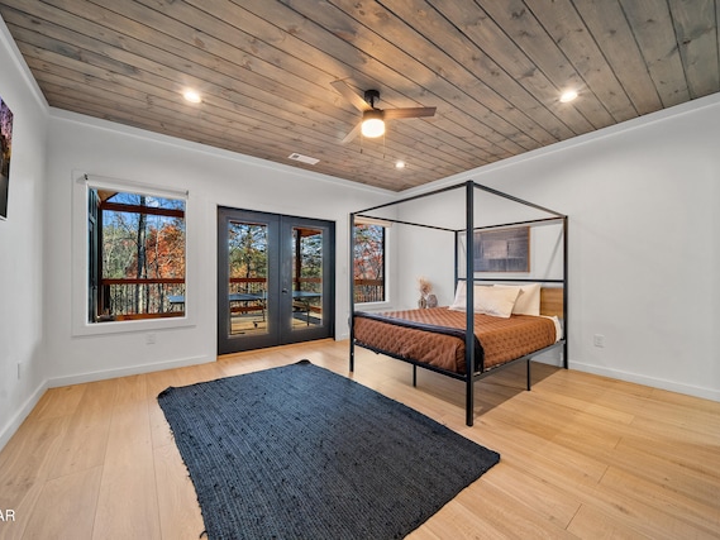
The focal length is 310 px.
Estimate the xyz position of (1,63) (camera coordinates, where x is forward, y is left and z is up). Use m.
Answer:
(1.93, 2.19, 1.26)

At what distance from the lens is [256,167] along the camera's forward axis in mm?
4121

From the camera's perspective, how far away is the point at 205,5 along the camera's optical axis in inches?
67.6

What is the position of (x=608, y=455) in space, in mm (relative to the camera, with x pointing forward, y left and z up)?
(1856, -1491, -1118)

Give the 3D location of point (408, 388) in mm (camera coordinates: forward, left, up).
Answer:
(2915, -452, -1116)

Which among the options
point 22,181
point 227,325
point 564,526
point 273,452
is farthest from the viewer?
point 227,325

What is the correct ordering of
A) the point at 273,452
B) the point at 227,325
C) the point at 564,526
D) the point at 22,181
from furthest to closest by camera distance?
the point at 227,325 → the point at 22,181 → the point at 273,452 → the point at 564,526

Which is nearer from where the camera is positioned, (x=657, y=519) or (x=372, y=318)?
(x=657, y=519)

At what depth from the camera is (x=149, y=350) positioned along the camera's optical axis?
11.1 feet

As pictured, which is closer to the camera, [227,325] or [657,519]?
[657,519]

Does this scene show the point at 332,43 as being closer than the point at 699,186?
Yes

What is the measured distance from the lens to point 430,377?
3.21 m

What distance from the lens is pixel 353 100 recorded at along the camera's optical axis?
2.28 metres

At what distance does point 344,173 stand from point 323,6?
2.99 metres

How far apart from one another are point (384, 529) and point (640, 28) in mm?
3082

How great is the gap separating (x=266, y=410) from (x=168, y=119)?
9.42 feet

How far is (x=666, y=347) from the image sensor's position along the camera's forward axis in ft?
9.33

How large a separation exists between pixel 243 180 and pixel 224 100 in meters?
1.41

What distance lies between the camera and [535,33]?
191cm

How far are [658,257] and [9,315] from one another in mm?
5228

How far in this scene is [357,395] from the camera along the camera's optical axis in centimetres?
275

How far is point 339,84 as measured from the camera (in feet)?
6.95

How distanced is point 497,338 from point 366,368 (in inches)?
60.7
